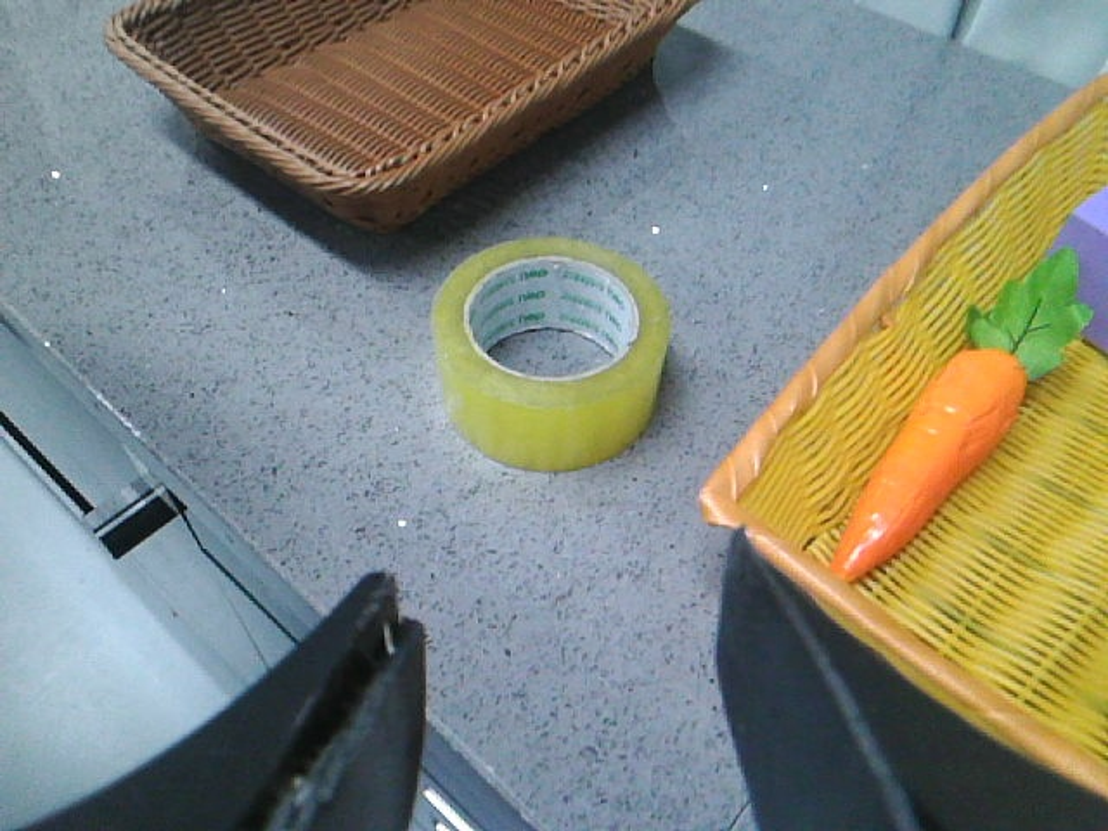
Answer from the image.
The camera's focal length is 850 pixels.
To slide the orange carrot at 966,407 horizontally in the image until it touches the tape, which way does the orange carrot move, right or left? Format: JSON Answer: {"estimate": "left"}
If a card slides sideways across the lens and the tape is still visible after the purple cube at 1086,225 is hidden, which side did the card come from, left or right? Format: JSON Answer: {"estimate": "right"}
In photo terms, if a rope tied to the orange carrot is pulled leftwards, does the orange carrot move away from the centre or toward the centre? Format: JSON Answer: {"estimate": "toward the centre"}
